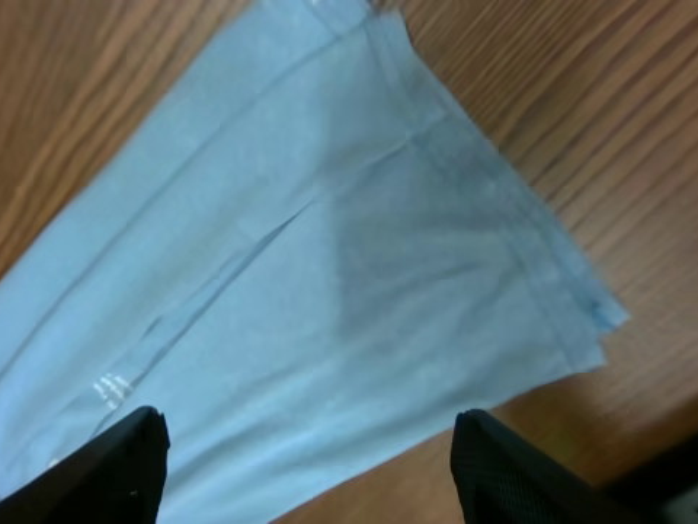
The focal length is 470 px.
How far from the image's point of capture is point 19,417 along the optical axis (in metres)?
0.292

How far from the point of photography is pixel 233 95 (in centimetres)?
21.5

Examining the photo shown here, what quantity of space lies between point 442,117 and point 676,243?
12.5cm

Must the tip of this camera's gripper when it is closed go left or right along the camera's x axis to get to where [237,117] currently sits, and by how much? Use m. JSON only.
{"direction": "left", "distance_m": 0.044}

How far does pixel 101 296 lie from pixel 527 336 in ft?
0.772

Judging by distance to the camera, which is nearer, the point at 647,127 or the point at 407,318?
the point at 647,127

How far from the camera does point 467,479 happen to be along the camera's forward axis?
90 mm

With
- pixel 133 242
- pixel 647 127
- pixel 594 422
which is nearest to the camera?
pixel 647 127

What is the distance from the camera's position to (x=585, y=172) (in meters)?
0.221

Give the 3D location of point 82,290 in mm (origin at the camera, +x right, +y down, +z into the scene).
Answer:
(-154, 16, 259)

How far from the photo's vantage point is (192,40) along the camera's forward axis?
0.207 meters

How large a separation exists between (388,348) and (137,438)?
19.3 centimetres

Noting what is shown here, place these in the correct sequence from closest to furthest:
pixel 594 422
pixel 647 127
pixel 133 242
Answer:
pixel 647 127 → pixel 133 242 → pixel 594 422

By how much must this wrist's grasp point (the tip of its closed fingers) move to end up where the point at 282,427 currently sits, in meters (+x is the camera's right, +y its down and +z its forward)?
(-0.032, 0.066, 0.190)

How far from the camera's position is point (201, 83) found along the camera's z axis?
0.213 meters

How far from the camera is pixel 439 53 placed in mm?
205

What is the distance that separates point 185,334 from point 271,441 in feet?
0.287

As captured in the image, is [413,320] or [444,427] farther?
[444,427]

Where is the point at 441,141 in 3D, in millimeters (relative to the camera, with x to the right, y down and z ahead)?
(41, -55, 218)

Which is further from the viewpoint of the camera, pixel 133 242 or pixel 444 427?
pixel 444 427

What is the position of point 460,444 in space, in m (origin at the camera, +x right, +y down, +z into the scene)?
(0.022, 0.036, 0.094)

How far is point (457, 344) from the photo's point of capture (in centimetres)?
25.7

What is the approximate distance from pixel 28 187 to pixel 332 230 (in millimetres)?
165

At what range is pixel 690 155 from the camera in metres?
0.216

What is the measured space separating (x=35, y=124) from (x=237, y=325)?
14.7 centimetres

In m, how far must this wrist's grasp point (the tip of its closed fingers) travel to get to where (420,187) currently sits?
0.155

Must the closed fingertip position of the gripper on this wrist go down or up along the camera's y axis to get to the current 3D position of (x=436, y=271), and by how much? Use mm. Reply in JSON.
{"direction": "up", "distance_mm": 30}
